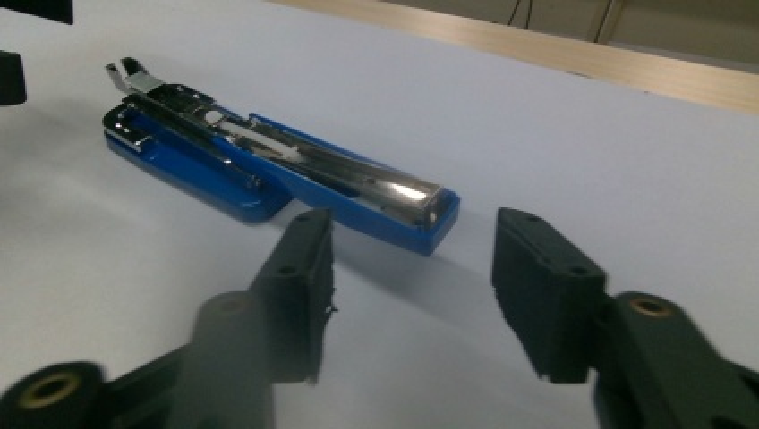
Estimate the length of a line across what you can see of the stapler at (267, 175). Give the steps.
True size ≈ 4.7 cm
Edge pixels: (248, 222), (287, 128)
Size in pixels = √((287 - 248)² + (222 - 128)²) = 102 px
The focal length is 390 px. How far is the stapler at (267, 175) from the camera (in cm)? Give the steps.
Distance from the camera = focal length · true size / size in pixels = 390 · 4.7 / 102 = 18.0 cm
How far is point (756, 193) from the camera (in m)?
0.177
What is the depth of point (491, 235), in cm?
17.1
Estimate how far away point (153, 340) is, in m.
0.146
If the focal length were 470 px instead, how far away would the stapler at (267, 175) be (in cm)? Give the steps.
Distance from the camera = focal length · true size / size in pixels = 470 · 4.7 / 102 = 21.7 cm
